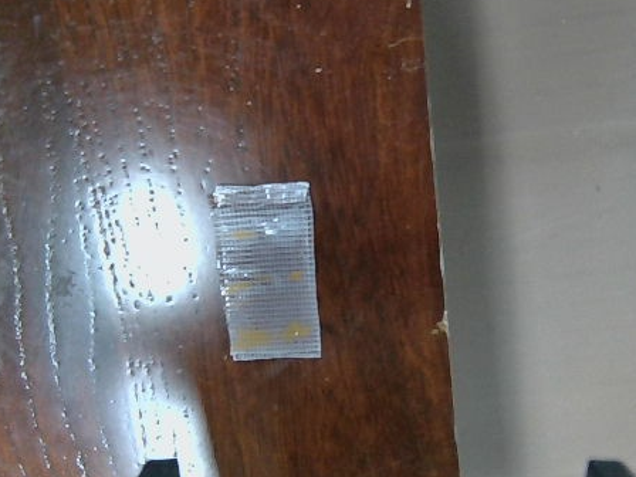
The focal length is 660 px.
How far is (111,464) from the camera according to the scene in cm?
23.7

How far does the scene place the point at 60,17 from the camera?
0.21m

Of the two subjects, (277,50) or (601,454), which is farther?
(601,454)

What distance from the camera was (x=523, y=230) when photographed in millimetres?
427

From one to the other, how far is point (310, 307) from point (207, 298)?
35mm

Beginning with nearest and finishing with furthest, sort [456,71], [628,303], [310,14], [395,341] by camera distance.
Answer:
[310,14] → [395,341] → [456,71] → [628,303]

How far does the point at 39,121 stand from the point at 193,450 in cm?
12.4

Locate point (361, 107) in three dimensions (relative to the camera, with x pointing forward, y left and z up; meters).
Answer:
(0.210, -0.014, 0.041)

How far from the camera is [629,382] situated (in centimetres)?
44.9

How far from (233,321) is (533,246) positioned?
0.874ft

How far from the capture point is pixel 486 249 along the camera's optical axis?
43.1 cm

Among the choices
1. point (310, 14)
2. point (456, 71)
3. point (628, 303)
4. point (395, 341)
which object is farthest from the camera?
point (628, 303)

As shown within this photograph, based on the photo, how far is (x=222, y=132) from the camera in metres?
0.21

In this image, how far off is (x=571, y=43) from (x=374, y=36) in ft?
0.80

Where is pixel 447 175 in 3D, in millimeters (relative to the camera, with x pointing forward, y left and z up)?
(421, -82, 40)

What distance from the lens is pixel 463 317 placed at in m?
0.44

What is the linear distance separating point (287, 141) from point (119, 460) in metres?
0.13

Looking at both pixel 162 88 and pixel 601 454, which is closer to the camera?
pixel 162 88

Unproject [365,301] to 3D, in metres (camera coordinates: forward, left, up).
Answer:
(0.223, -0.016, -0.021)

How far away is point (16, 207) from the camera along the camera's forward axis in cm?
21.9

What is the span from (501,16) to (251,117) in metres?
0.25

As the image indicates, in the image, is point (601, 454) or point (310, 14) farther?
point (601, 454)

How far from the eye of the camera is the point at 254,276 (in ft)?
0.72
